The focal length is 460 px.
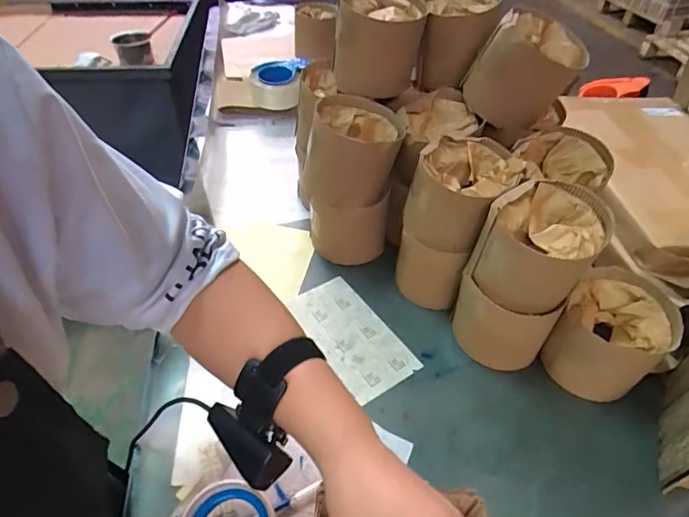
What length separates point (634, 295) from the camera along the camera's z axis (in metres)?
0.557

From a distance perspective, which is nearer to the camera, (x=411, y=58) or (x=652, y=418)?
(x=652, y=418)

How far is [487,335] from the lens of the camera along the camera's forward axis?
1.876 ft

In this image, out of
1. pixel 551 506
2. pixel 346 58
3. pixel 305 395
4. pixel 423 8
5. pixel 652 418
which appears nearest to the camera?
pixel 305 395

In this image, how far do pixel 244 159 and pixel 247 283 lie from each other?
61.3cm

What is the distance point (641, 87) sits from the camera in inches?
37.70

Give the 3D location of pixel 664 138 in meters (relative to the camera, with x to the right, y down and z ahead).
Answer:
(0.528, -0.198, 0.766)

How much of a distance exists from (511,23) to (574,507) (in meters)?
0.555

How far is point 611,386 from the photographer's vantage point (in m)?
0.540

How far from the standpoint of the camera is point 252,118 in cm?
103.1

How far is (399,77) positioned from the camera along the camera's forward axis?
74.6 cm

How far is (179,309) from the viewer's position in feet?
1.111

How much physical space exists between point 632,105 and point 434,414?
2.291 ft

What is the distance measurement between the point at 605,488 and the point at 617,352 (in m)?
0.142

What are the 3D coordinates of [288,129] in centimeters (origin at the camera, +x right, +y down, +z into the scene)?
(-11.8, -26.9, 96.9)

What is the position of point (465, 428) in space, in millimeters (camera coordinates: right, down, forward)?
(139, 195, 531)

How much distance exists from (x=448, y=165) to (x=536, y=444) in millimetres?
340

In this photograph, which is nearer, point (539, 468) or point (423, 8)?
point (539, 468)

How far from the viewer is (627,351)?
50.2 centimetres

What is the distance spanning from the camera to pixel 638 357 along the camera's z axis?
0.501 meters

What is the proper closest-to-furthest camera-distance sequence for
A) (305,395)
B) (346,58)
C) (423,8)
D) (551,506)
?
(305,395)
(551,506)
(423,8)
(346,58)

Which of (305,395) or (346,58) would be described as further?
(346,58)

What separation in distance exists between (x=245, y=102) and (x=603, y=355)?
84.9 cm
